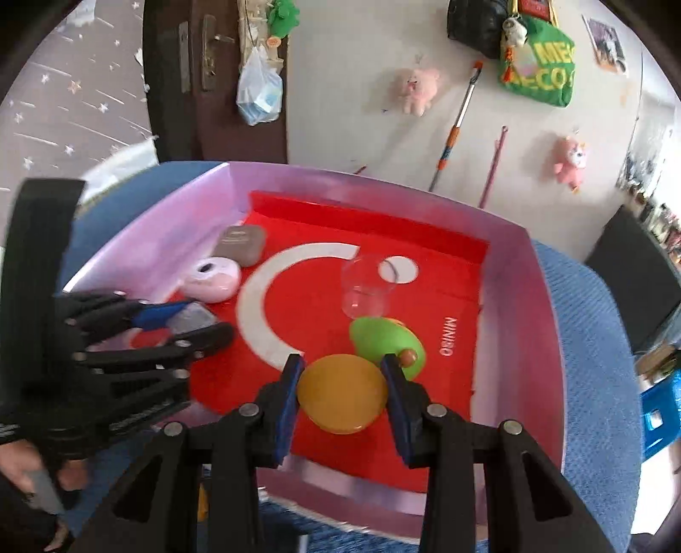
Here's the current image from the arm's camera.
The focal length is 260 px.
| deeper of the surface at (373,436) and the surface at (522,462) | The surface at (373,436) |
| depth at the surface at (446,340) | 7.1 inches |
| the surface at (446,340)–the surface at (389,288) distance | 2.5 inches |
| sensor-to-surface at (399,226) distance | 9.0 inches |
